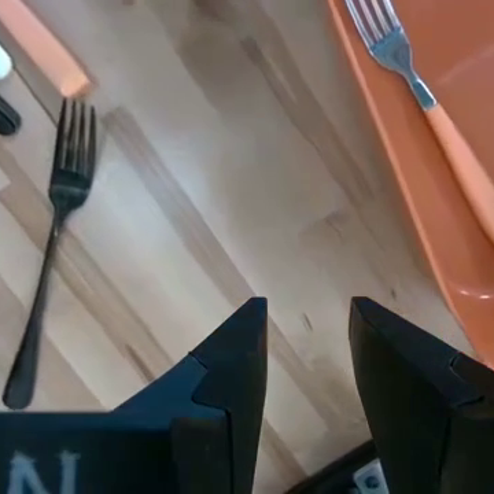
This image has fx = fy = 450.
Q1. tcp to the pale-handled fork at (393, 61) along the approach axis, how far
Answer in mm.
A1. About 196 millimeters.

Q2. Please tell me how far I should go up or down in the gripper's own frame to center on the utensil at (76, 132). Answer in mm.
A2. It's 24 millimeters up in the gripper's frame.

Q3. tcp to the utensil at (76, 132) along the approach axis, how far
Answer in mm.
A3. About 186 millimeters.

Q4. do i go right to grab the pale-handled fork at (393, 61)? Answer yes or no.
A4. yes

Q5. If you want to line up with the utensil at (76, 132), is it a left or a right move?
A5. I'm going with left.

